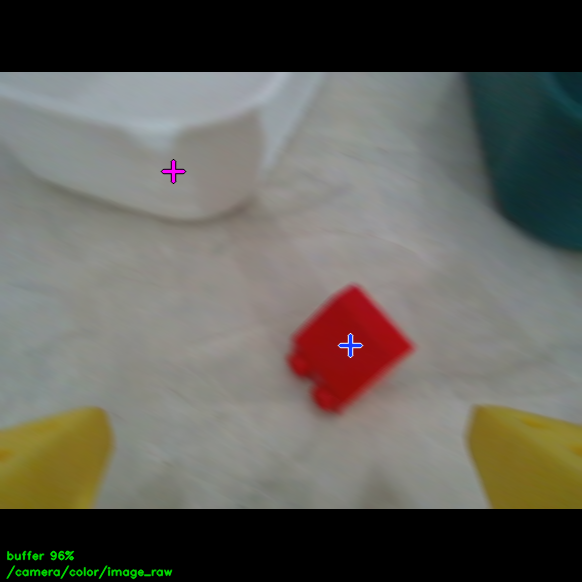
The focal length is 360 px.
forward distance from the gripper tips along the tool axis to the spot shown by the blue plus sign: 0.038 m
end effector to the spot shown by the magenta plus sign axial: 0.090 m
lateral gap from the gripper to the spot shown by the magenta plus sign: Left by 0.048 m
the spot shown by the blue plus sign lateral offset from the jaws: Right by 0.022 m
